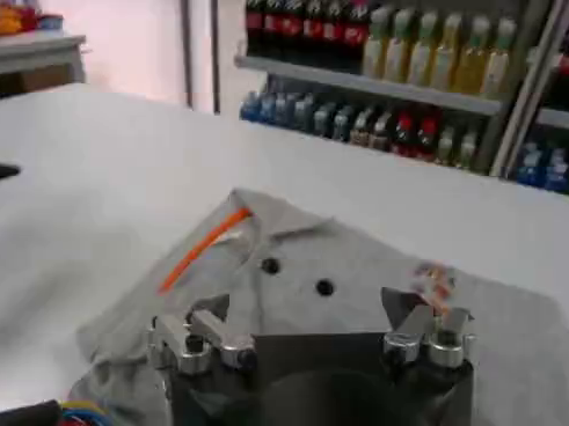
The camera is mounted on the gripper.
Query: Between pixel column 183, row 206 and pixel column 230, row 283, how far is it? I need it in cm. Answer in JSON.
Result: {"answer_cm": 12.5}
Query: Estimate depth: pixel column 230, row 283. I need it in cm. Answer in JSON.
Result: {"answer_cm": 30.9}
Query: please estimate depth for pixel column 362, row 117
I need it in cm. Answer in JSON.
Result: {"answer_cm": 134.0}
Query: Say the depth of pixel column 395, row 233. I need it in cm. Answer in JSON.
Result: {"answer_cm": 38.1}
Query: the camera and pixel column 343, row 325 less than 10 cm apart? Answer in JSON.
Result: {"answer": false}
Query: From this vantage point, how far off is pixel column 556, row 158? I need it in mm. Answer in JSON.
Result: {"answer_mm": 1159}
